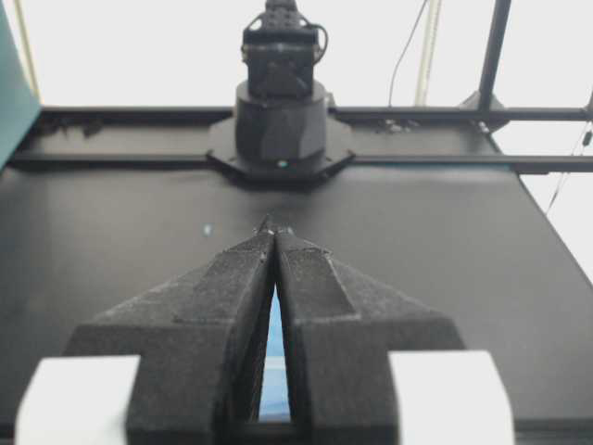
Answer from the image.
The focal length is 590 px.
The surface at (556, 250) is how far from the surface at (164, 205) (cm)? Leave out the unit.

36.1

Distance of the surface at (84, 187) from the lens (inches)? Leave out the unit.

23.8

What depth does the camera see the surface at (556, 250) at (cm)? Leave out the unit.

51.2

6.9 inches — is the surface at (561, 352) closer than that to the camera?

no

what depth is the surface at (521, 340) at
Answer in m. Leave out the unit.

0.409

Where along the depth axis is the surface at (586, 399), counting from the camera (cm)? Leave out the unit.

36.3

